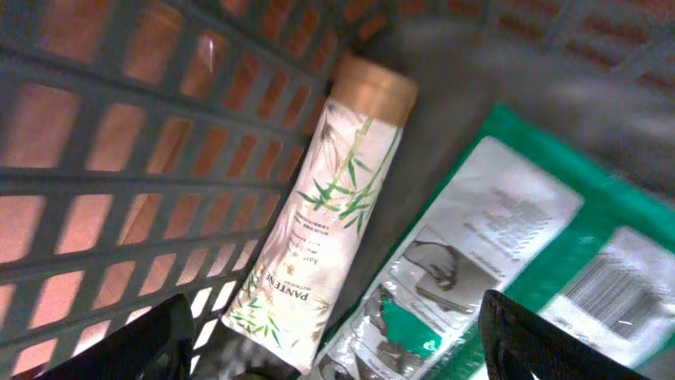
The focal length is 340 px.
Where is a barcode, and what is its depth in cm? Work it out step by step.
Pixel: (605, 290)
Edges: (600, 320), (634, 274)
Apparent span = sqrt((634 - 600)^2 + (320 - 274)^2) = 57 px
Actual span: about 2.8 cm
Distance from the camera = focal length * actual span / apparent span = 340 * 2.8 / 57 = 16.7 cm
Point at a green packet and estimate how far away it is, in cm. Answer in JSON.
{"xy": [535, 228], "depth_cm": 18.3}
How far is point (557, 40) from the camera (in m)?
0.16
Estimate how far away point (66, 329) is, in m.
0.15
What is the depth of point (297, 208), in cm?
20.6
